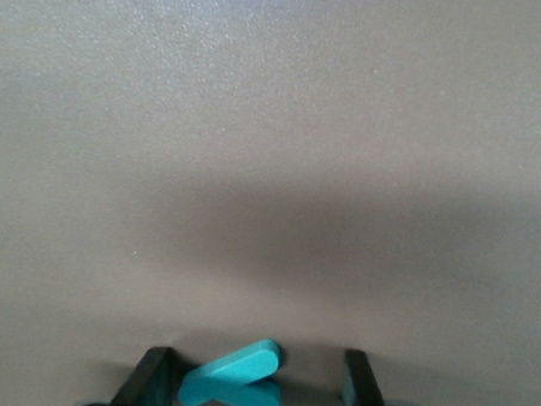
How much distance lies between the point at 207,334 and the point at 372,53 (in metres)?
0.10

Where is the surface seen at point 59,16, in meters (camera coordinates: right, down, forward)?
(-0.062, -0.055, 0.139)

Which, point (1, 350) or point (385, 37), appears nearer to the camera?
point (385, 37)

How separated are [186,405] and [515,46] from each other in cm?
14.9

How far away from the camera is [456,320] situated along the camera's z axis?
0.484 feet

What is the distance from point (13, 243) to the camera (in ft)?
0.49

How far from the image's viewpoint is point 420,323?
148 millimetres

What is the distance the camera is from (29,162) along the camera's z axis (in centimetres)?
14.6

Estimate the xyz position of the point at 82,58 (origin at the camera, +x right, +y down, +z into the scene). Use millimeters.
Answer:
(-56, -43, 140)

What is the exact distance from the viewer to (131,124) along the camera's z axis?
143mm

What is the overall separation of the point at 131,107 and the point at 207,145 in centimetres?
2.5

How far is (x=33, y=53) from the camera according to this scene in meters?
0.14

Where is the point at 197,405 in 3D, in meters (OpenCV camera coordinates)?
(-0.024, 0.068, 0.156)

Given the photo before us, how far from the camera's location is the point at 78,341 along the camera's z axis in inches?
6.09

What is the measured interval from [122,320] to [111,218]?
34mm

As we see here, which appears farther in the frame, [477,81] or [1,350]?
[1,350]

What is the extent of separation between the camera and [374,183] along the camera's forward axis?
0.14 meters

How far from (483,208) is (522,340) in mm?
47

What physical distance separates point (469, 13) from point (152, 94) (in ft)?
0.32

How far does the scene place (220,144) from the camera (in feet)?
0.47
